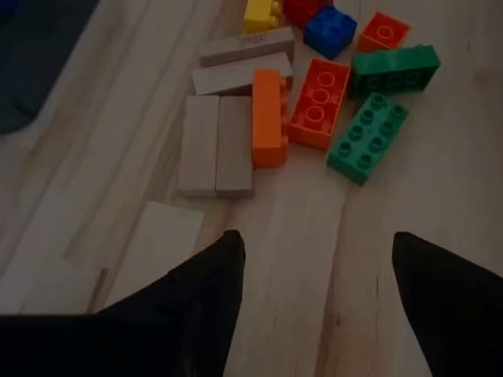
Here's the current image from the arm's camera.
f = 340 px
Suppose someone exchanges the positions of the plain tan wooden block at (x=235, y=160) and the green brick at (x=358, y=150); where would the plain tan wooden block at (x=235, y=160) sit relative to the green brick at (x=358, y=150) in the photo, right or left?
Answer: Right.
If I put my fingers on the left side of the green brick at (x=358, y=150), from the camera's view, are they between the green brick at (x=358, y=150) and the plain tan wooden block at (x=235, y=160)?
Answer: Yes.
